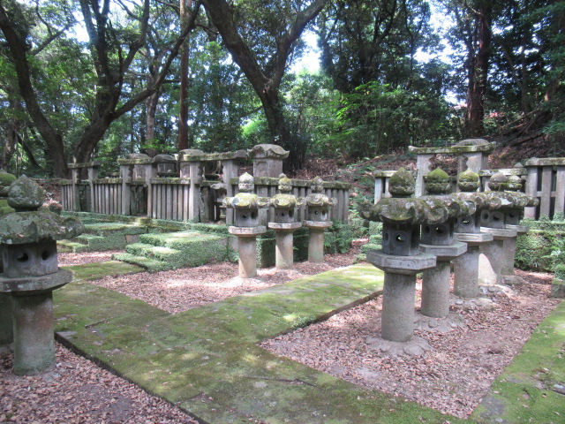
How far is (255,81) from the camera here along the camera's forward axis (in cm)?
1246

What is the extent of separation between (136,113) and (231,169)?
2009 cm

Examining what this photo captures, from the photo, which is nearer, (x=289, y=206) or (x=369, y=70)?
(x=289, y=206)

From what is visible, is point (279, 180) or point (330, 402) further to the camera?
point (279, 180)

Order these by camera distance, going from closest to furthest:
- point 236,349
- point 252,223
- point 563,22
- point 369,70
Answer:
point 236,349 < point 252,223 < point 563,22 < point 369,70

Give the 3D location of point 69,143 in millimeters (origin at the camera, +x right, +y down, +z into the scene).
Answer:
(-13740, -4409, 22406)

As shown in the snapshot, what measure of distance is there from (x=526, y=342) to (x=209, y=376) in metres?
3.03

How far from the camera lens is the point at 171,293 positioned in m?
5.17

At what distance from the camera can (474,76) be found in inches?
576

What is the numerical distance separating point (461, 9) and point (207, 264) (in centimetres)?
1659

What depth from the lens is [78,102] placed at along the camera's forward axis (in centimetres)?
1886

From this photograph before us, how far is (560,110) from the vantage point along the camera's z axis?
439 inches

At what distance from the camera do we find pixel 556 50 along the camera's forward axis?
10.1 meters

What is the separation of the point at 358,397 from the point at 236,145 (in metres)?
12.3

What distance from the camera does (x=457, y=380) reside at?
2.78 meters

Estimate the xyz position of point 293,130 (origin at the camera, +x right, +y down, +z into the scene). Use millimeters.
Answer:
(435, -3217, 13695)

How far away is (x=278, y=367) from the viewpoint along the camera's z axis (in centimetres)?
283

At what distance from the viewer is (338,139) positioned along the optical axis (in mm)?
16125

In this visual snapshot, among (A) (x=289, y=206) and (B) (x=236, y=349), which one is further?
(A) (x=289, y=206)

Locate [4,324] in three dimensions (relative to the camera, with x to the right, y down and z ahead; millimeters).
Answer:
(-2545, 1032, 3188)

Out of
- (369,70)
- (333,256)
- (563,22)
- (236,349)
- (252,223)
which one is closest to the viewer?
(236,349)

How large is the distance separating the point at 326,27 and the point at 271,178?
14.5m

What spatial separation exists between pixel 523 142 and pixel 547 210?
21.7 ft
